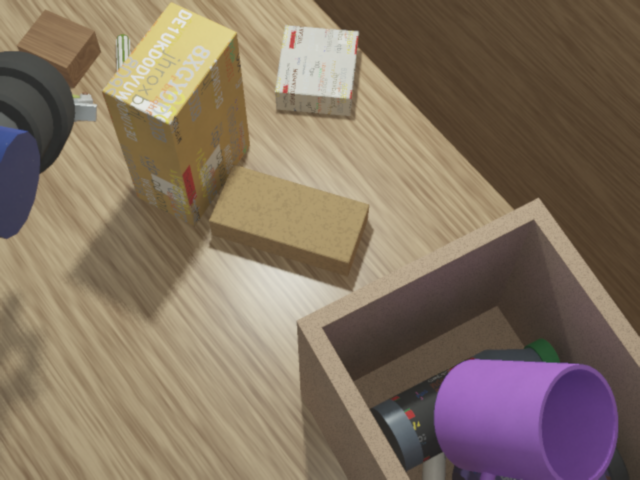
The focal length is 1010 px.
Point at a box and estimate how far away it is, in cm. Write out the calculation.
Position in the image: (289, 220)
Edge pixels: (219, 198), (359, 240)
Span in pixels = √((359 - 219)² + (240 - 198)²) = 146 px
Actual span ≈ 13.0 cm
Distance = focal length × actual span / span in pixels = 1010 × 13.0 / 146 = 89.9 cm
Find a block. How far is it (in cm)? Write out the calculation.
Position in the image: (62, 45)
Edge pixels: (33, 24), (91, 64)
Span in pixels = √((91 - 33)² + (64 - 24)²) = 70 px
Actual span ≈ 6.6 cm
Distance = focal length × actual span / span in pixels = 1010 × 6.6 / 70 = 95.2 cm
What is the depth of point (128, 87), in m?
0.774
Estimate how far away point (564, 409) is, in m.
0.708
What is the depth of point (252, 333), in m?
0.871
